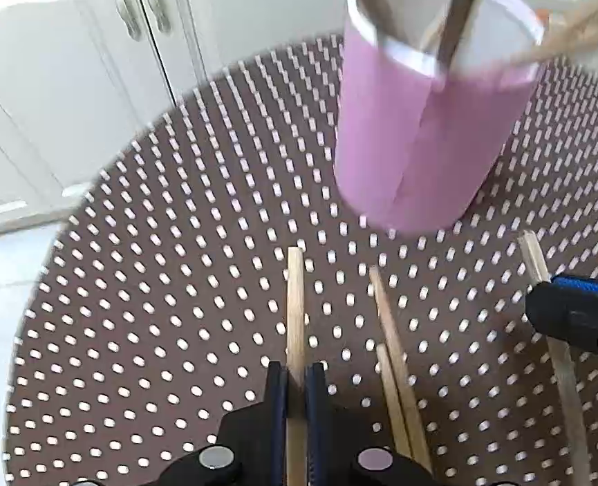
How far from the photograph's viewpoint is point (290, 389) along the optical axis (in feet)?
0.399

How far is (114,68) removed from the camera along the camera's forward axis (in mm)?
610

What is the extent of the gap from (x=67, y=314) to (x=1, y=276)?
1.034 meters

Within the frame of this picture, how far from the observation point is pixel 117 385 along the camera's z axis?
18.3 cm

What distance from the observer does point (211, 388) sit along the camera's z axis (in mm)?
182

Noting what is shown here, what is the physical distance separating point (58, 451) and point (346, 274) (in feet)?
0.558

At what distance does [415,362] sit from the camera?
18.5 centimetres

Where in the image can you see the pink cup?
(422, 134)

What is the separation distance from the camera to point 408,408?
17.3 cm

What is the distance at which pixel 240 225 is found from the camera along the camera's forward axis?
21.8 cm

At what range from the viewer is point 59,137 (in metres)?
0.721

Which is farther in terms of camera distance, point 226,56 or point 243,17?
point 226,56

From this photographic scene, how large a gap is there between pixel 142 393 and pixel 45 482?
74mm

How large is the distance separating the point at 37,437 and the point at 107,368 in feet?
0.183

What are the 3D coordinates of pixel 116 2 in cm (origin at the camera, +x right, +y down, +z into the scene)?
(-25.8, -34.9, 50.1)

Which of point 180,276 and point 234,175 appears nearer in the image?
point 180,276

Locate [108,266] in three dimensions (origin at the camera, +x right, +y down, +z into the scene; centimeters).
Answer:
(-10.2, 1.1, 21.1)

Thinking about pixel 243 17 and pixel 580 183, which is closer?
pixel 580 183
